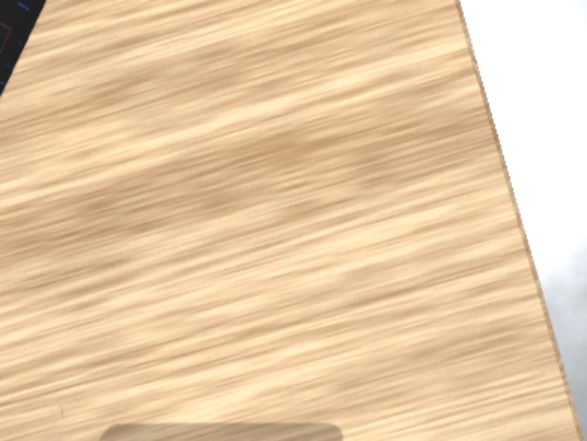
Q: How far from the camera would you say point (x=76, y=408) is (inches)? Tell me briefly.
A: The depth is 10.7 in.
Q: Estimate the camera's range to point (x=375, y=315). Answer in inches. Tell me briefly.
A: Roughly 10.3 in.
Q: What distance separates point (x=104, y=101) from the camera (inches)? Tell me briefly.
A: It's about 10.8 in away.
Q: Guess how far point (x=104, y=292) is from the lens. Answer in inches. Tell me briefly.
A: It's 10.7 in away.
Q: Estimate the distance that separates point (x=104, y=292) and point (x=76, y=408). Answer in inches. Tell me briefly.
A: Just about 1.6 in.
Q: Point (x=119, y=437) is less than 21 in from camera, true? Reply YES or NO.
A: YES
